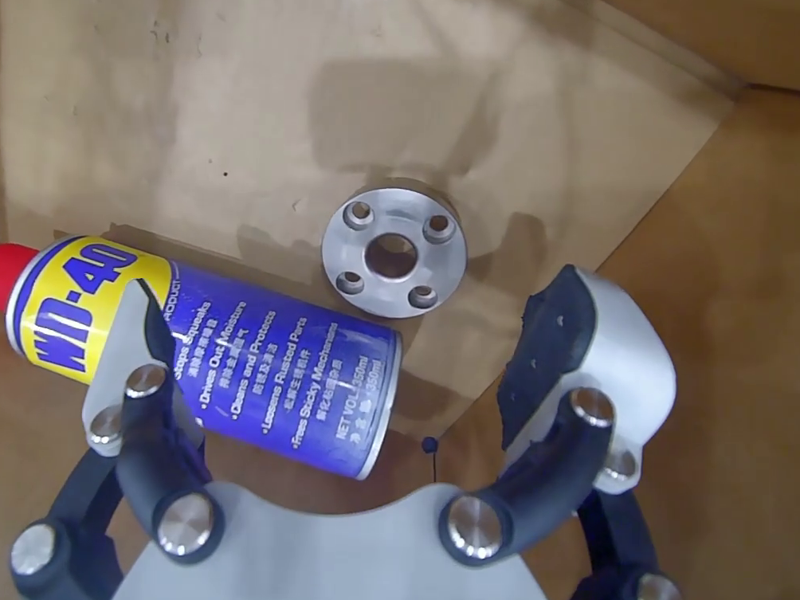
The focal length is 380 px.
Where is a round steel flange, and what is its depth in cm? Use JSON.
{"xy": [394, 247], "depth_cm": 15.4}
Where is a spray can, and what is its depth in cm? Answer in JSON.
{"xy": [277, 373], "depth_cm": 14.1}
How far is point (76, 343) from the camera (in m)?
0.144
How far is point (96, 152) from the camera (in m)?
0.175
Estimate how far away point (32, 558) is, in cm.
6.2
